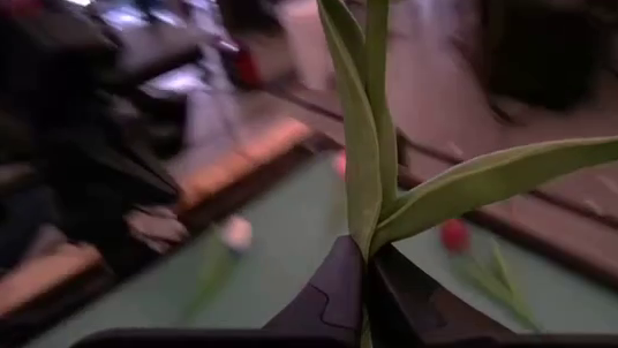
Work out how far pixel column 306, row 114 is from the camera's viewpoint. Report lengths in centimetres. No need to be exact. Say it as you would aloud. two hundred seventy centimetres
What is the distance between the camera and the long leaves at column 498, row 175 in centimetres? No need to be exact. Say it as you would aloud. ten centimetres
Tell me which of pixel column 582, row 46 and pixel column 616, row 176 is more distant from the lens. pixel column 582, row 46
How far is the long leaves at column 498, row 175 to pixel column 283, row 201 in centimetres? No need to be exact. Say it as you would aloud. fifty centimetres
